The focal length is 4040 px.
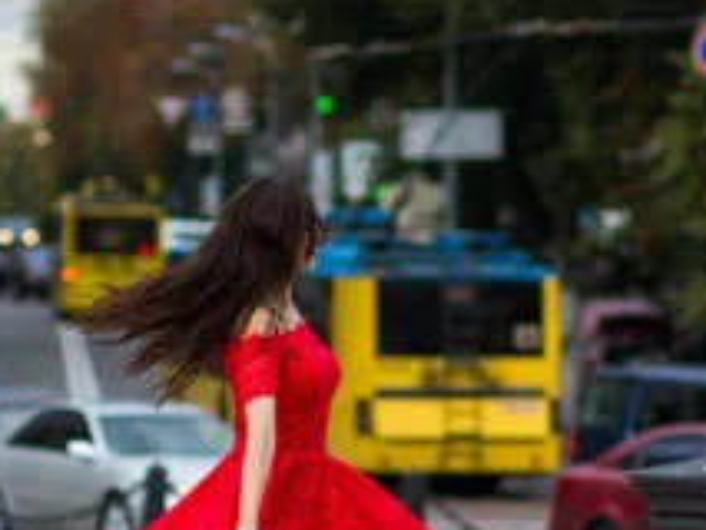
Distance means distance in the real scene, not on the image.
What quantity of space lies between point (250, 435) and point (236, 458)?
94mm

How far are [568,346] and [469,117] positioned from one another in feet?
44.9

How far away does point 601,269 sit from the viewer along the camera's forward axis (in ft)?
205

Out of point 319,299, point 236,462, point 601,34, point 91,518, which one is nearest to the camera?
point 236,462

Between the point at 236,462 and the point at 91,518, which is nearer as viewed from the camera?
the point at 236,462

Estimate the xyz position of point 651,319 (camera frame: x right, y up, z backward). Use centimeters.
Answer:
(534, -98, -7257)

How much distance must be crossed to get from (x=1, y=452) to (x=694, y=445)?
320 inches

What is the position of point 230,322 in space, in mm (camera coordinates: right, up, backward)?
(-289, -136, -9521)

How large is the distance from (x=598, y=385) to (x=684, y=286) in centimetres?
1515

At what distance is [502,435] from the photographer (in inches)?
1748

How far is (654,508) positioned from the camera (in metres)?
6.85

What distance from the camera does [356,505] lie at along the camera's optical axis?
9.51m

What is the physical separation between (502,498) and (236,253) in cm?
3745

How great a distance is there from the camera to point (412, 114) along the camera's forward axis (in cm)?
5992

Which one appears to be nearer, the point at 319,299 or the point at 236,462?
the point at 236,462

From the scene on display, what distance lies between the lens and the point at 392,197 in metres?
73.1

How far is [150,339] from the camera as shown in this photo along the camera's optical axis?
9.55 m

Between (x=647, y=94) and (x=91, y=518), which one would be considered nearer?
(x=91, y=518)

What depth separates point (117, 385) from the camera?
232ft

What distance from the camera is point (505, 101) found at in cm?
6317

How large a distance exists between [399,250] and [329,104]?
776 inches

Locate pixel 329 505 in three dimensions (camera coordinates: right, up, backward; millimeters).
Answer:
(-54, -563, -9472)

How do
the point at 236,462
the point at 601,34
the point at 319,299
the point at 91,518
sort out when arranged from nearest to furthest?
1. the point at 236,462
2. the point at 91,518
3. the point at 319,299
4. the point at 601,34
